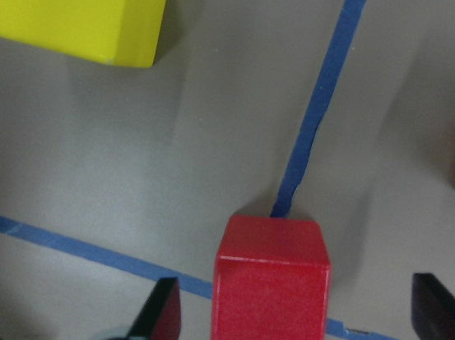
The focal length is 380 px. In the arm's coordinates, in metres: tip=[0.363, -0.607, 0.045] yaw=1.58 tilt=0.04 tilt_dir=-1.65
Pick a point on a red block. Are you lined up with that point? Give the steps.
Red block: pixel (271, 289)
Going straight down, the gripper lands at: (292, 279)
Error right in the picture: about -0.009 m
Error up in the picture: about -0.004 m
Picture right, in the arm's axes = (cos(yaw), sin(yaw)) = (cos(1.58), sin(1.58)) = (-0.009, 1.000)
Picture up, in the arm's axes = (-sin(yaw), cos(yaw)) = (-1.000, -0.009)
Move = error right * picture right + error up * picture up = -0.009 * (-0.009, 1.000) + (-0.004) * (-1.000, -0.009) = (0.004, -0.009) m
New position = tip + move = (0.363, -0.607) + (0.004, -0.009) = (0.367, -0.616) m
Length of the move = sqrt(0.004^2 + (-0.009)^2) = 0.010 m
Lined up (within 0.02 m)? 0.010 < 0.02, so yes
